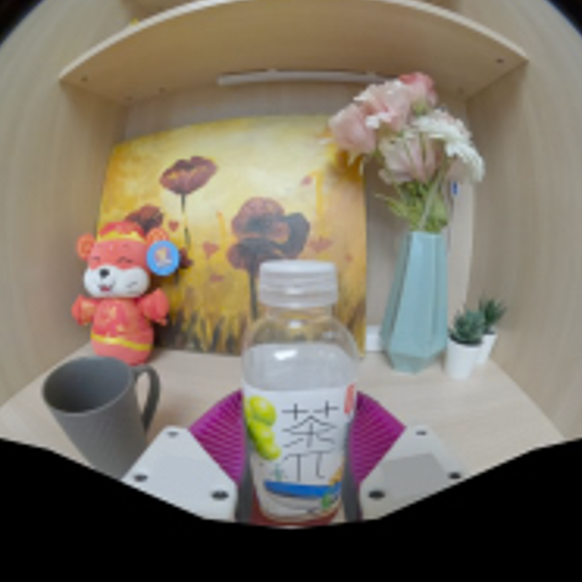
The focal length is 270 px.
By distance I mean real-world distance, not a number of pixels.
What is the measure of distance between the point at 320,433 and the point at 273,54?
19.63 inches

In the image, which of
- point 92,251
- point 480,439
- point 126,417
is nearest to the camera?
point 126,417

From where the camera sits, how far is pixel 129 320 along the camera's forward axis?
0.347 m

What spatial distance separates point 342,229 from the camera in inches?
15.49

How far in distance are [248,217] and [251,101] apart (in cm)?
24.5

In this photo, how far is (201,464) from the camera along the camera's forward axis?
7.8 cm

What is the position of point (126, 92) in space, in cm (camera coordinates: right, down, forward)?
(-33.6, -39.8, 35.8)

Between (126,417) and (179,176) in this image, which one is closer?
(126,417)

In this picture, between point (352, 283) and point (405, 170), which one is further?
point (352, 283)

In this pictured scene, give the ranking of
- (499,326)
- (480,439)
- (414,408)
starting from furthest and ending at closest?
1. (499,326)
2. (414,408)
3. (480,439)

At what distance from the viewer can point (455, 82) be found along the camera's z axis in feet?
1.027

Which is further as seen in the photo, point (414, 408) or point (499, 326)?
point (499, 326)

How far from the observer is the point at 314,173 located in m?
0.392

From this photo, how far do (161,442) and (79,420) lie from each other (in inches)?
3.67

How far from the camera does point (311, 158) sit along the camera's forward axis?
1.284 ft

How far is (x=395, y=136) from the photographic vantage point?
280 mm

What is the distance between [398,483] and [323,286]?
8.3 cm

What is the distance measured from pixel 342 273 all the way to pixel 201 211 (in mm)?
242

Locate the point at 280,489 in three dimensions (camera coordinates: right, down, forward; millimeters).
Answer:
(-6, 104, 115)

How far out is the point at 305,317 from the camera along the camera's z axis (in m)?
0.116

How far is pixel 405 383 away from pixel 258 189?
0.361 m

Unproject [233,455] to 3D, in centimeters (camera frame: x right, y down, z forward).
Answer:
(-2.2, 6.2, 8.9)

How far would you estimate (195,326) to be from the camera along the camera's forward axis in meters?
0.419
